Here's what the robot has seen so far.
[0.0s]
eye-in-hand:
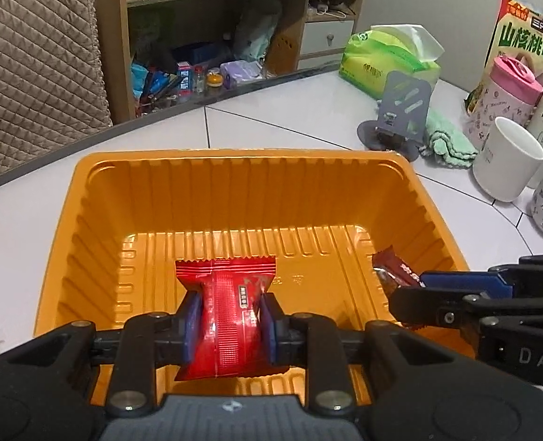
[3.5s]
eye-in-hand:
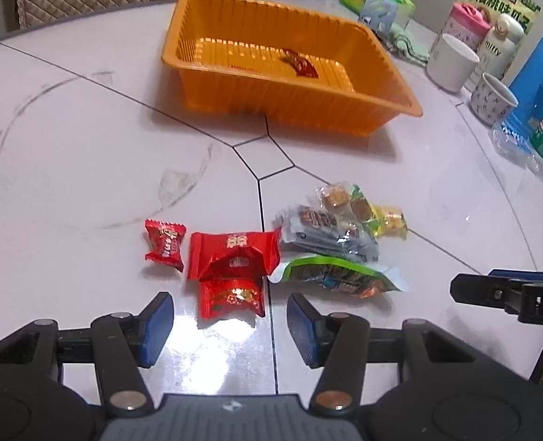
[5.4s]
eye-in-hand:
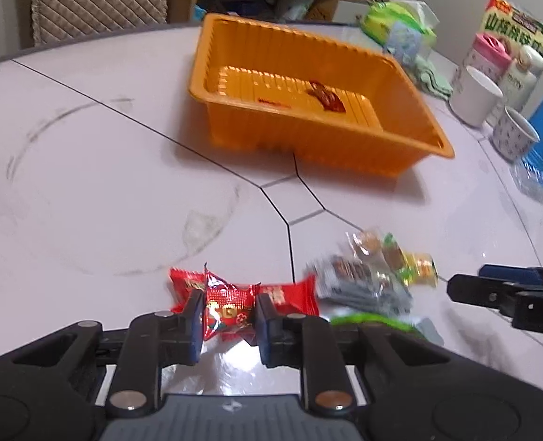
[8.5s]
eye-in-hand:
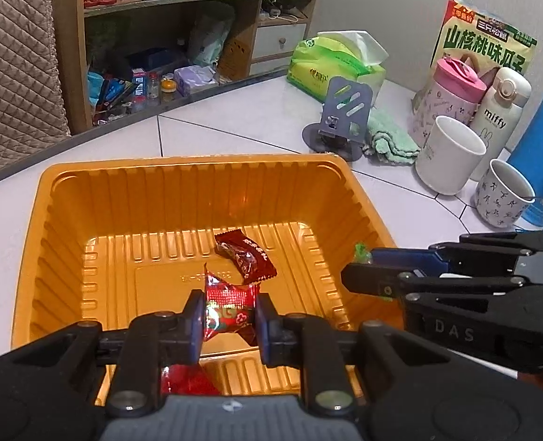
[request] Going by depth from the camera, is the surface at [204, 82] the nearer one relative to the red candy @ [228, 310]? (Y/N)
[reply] N
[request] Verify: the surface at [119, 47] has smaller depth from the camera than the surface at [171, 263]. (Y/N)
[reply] N
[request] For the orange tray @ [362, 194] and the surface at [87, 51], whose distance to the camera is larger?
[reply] surface at [87, 51]
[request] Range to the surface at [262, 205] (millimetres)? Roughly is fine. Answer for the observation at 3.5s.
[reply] 303
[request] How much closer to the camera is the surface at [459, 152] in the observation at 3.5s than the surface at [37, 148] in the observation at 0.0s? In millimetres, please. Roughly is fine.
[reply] 343
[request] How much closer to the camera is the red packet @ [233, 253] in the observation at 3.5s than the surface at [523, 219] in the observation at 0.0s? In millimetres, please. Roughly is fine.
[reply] 148
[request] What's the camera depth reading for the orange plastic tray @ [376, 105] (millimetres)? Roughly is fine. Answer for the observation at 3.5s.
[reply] 329
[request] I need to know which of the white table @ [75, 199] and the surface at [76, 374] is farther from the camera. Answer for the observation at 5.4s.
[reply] white table @ [75, 199]
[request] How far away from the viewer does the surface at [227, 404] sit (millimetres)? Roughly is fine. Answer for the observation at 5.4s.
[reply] 60
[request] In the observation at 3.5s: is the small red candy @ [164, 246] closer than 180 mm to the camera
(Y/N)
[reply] N
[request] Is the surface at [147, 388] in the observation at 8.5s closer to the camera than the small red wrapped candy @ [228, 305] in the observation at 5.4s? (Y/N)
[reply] Y
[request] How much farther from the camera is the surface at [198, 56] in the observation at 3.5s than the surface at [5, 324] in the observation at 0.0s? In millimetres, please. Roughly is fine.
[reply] 201
